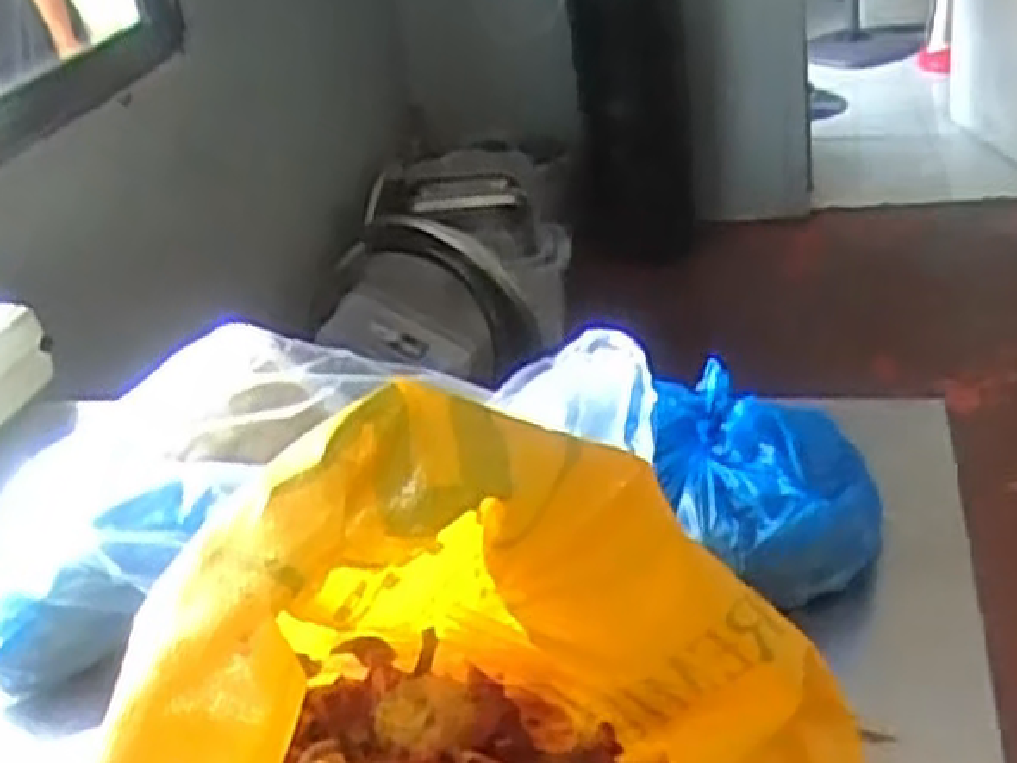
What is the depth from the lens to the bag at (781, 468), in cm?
93.3
